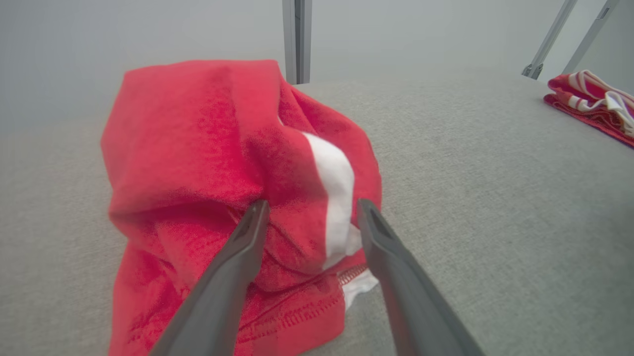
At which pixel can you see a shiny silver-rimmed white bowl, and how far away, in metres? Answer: not found
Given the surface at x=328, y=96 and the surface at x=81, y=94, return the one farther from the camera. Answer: the surface at x=81, y=94
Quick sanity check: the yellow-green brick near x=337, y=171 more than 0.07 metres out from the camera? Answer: can't see any yellow-green brick
